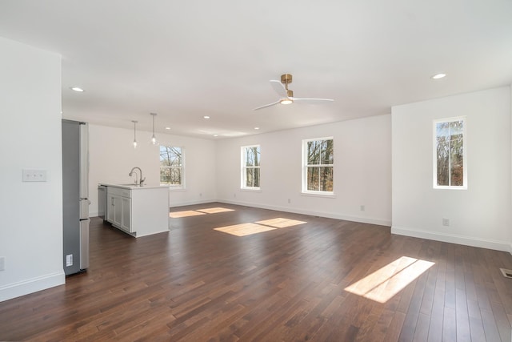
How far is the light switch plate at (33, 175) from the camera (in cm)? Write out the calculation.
Edge pixels: (22, 175), (46, 175)
Physical span ≈ 25.0 cm
Apparent span = 46 − 22 = 24 px
Focal length ≈ 230 px
Depth = focal length × physical span / apparent span = 230 × 25.0 / 24 = 239.6 cm
